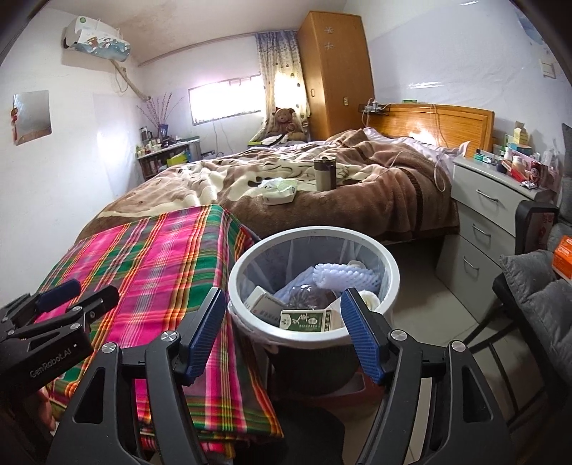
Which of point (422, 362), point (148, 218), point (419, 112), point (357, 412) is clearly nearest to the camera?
point (422, 362)

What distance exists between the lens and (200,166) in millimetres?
1466

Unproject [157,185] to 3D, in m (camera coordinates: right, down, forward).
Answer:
(-0.734, -0.311, 1.137)

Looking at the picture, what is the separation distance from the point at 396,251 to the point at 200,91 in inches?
110.56

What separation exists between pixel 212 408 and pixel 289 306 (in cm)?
17.7

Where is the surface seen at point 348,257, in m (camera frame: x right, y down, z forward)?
(0.121, 0.036, 0.385)

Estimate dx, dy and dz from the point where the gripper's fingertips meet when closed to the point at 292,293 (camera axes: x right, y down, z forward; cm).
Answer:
(1.5, 4.1, 17.3)

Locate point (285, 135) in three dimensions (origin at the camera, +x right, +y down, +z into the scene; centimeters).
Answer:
(5.2, -121.6, 242.6)

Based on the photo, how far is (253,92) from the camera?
2.353 metres

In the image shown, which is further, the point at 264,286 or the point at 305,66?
the point at 305,66

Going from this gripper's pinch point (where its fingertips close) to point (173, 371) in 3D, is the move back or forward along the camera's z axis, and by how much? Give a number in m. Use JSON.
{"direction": "back", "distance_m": 0.066}

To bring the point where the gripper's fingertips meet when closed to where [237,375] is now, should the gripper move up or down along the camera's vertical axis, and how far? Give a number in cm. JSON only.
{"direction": "down", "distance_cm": 10.9}

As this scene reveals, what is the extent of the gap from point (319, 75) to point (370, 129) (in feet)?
2.571

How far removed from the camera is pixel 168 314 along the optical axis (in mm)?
254

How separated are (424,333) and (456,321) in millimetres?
179

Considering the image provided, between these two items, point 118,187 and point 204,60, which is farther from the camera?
point 204,60

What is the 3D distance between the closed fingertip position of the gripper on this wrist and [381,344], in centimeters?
6.8

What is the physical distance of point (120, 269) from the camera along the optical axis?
1.186 feet

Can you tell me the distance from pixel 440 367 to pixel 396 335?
0.027 metres

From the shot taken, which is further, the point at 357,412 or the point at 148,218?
the point at 148,218

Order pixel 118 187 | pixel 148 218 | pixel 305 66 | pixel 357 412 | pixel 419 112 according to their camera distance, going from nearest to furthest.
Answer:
pixel 357 412 < pixel 148 218 < pixel 419 112 < pixel 118 187 < pixel 305 66

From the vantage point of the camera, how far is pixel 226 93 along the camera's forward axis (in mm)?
2313

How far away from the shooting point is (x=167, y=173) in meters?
1.439

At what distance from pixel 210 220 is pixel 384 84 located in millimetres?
2076

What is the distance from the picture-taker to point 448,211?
27.46 inches

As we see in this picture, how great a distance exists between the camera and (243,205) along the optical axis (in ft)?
2.396

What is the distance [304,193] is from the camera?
75.3 cm
